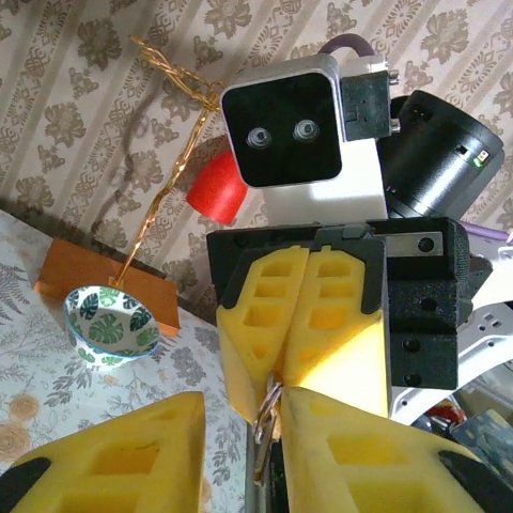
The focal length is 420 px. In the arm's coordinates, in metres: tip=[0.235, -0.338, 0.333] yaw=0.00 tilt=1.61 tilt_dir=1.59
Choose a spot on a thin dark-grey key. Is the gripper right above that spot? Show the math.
Thin dark-grey key: pixel (264, 416)
Going straight down, the gripper lands: below the image
Error right in the image: about 0.006 m
Error up in the image: about 0.003 m
Image right, in the arm's axes = (cos(yaw), sin(yaw)) = (cos(0.00), sin(0.00)) = (1.000, 0.000)
Image up, in the arm's axes = (-sin(yaw), cos(yaw)) = (0.000, 1.000)
Move = error right * image right + error up * image up = 0.006 * (1.000, 0.000) + 0.003 * (0.000, 1.000) = (0.006, 0.003) m
New position = tip + move = (0.235, -0.338) + (0.006, 0.003) = (0.241, -0.335) m
Length of the move = sqrt(0.006^2 + 0.003^2) = 0.007 m
Lined up (within 0.02 m)? 0.007 < 0.02, so yes
